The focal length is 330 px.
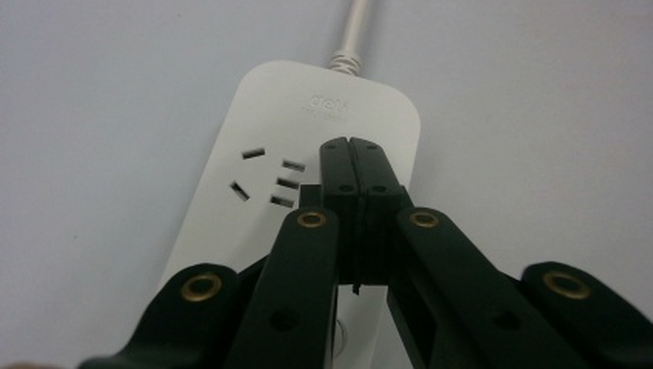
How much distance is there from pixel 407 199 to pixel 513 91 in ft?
0.36

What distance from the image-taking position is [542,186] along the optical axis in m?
0.14

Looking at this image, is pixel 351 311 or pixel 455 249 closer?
pixel 455 249

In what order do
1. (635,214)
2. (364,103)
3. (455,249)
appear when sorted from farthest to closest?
(635,214)
(364,103)
(455,249)

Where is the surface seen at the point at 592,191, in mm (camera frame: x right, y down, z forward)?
(115, 3, 142)

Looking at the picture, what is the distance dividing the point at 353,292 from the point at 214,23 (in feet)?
0.48

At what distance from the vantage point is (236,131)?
11.5 cm

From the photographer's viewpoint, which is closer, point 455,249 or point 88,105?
point 455,249

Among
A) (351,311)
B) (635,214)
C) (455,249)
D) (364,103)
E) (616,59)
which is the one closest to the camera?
(455,249)

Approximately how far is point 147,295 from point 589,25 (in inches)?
9.55

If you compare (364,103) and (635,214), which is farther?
(635,214)

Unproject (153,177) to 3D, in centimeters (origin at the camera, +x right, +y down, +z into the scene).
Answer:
(-7.3, -0.3, 14.1)

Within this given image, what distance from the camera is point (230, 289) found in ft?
0.20

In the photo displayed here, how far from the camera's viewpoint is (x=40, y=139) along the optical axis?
0.14m

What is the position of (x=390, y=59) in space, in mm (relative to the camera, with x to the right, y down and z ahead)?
(32, -61, 162)

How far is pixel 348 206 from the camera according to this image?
8.1 cm

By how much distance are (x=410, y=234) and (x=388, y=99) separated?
6.4cm

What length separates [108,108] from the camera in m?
0.15

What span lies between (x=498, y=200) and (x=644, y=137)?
78 mm

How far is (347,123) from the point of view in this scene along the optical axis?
116 mm

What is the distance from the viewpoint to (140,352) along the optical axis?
0.157 feet

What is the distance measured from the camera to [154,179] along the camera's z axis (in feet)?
0.46

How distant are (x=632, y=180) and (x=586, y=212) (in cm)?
2.8
